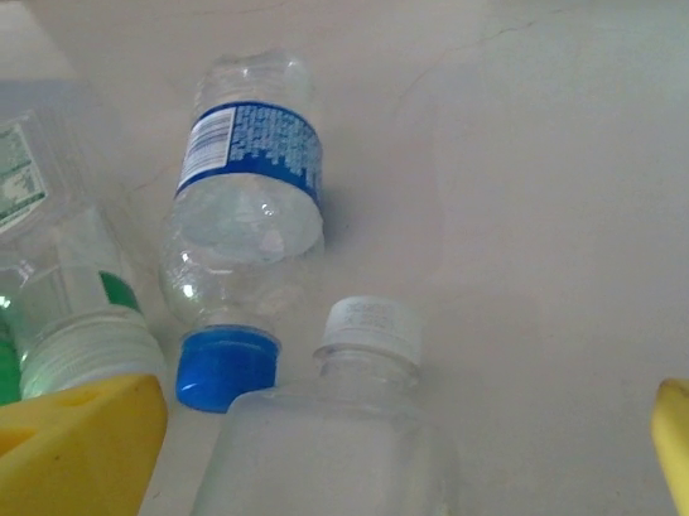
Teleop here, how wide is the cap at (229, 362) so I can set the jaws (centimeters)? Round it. Side to side, the width of the cap at (229, 362) is about 3 cm.
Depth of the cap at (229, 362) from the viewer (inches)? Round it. The z-distance from the camera to the cap at (229, 362) is 6 in.
